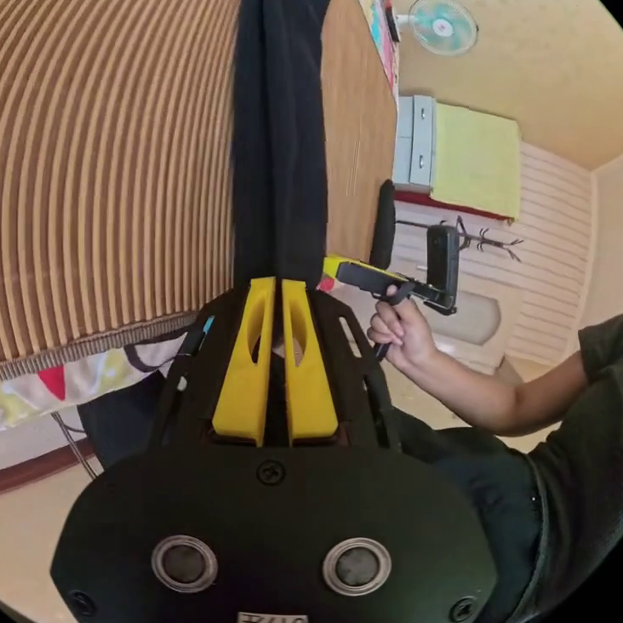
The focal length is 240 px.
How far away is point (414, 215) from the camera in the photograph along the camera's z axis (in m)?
2.675

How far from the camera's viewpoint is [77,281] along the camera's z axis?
132 millimetres

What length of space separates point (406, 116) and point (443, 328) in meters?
2.649

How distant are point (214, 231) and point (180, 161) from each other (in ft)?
0.300

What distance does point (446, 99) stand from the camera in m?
1.762

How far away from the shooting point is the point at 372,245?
1.170m

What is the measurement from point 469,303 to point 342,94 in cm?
311.0

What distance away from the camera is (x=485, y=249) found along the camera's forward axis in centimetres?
251.4

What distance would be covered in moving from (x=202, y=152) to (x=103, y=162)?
0.369 feet

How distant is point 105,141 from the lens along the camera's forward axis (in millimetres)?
113

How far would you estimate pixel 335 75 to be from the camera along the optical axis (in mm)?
406

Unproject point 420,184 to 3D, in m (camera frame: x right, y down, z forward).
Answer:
(1.170, -1.277, 2.153)

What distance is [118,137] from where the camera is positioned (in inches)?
4.78

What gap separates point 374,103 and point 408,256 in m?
2.416

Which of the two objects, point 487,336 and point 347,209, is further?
point 487,336

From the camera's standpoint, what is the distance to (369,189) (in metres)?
0.898

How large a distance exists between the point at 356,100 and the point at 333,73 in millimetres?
200

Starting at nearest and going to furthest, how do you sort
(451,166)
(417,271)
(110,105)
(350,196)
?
(110,105)
(350,196)
(451,166)
(417,271)

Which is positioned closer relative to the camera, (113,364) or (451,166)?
(113,364)

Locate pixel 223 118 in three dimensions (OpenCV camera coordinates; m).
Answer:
(-0.098, -0.224, 0.208)

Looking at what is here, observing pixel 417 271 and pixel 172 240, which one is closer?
pixel 172 240

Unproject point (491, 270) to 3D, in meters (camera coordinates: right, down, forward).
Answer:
(2.302, -0.449, 2.565)

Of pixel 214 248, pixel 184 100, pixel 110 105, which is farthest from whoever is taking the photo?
pixel 214 248
